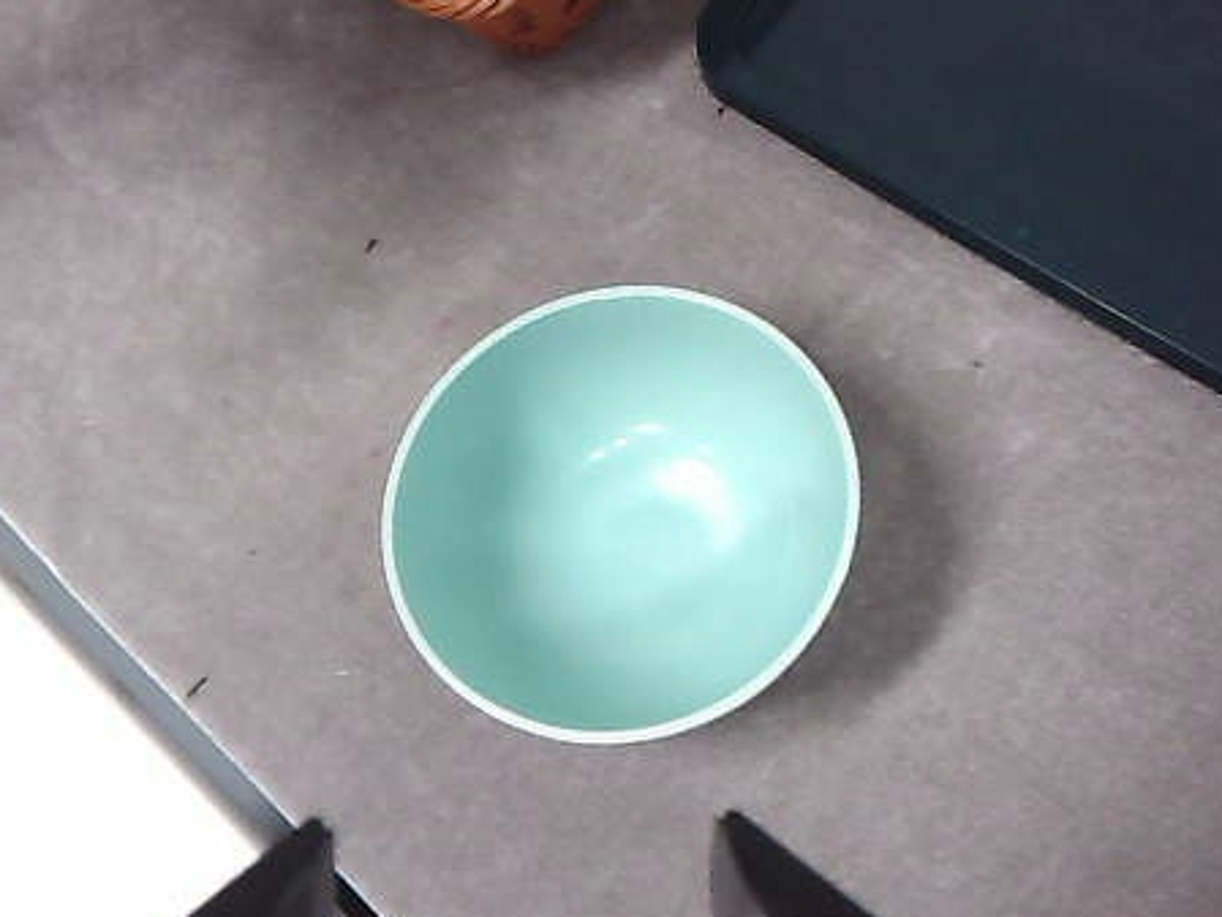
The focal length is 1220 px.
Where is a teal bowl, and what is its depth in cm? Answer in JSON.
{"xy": [619, 518], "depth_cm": 35.6}
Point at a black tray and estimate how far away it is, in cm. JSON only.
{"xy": [1114, 102], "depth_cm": 35.4}
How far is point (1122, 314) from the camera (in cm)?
33.1
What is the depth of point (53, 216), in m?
0.46
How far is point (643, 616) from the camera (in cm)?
34.5
